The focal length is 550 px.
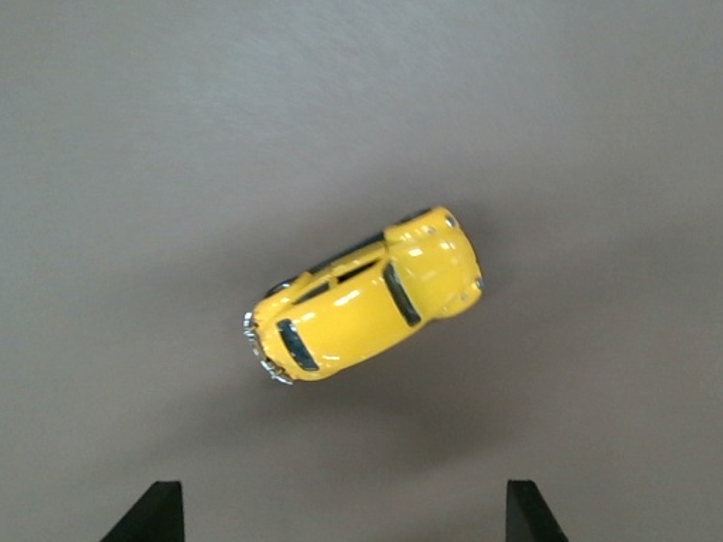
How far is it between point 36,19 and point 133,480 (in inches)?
8.55

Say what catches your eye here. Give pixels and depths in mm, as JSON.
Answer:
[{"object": "car", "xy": [365, 295], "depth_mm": 229}]

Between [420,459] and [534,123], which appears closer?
[534,123]

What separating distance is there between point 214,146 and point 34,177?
3.17 inches

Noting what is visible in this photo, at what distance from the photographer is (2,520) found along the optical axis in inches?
11.17

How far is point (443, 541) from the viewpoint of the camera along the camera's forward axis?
0.292 m

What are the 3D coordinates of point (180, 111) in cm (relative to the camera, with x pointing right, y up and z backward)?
(-7.8, 6.9, -24.1)

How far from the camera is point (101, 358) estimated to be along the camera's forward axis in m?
0.265

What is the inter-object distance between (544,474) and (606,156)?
0.165m

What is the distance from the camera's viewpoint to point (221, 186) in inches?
9.78

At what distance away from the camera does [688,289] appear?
263 millimetres

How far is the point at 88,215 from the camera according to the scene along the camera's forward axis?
0.820 feet

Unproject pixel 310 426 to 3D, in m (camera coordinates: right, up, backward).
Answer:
(-0.026, -0.079, -0.276)

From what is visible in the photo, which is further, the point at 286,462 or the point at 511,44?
the point at 286,462

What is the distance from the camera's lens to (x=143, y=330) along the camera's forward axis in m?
0.263

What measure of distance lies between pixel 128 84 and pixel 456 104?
0.141 metres

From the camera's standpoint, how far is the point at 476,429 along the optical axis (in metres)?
0.277

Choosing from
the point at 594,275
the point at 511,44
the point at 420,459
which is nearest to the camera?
the point at 511,44
